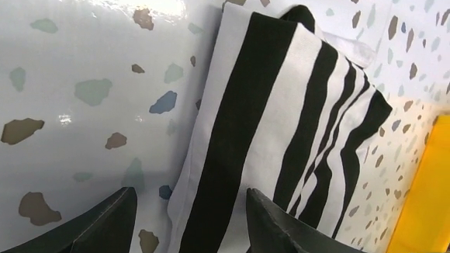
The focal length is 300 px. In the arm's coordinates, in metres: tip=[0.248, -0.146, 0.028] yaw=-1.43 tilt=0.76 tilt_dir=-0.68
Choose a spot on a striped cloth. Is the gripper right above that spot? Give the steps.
Striped cloth: pixel (290, 115)
Going straight down, the gripper lands at: (172, 179)
Offset right in the image ≈ 0.056 m
Offset up in the image ≈ 0.033 m
Image right, in the arm's axes = (cos(yaw), sin(yaw)) = (cos(-1.43), sin(-1.43)) = (0.140, -0.990)
Image up, in the arm's axes = (-sin(yaw), cos(yaw)) = (0.990, 0.140)
Move = offset right × image right + offset up × image up = 0.056 × (0.140, -0.990) + 0.033 × (0.990, 0.140) = (0.041, -0.051) m
Goal = tip + move = (0.248, -0.146) + (0.041, -0.051) = (0.289, -0.197) m
Distance to move = √(0.041² + (-0.051)²) = 0.065 m
Lined up (within 0.02 m)? 0.065 ≥ 0.02, so no
